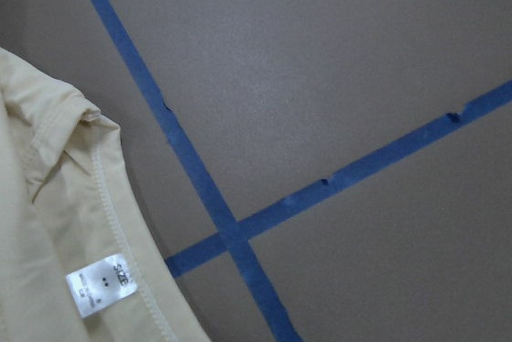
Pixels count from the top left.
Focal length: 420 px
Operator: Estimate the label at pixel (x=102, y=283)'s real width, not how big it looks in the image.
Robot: 0.027 metres.
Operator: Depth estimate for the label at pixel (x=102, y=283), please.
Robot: 0.190 metres.
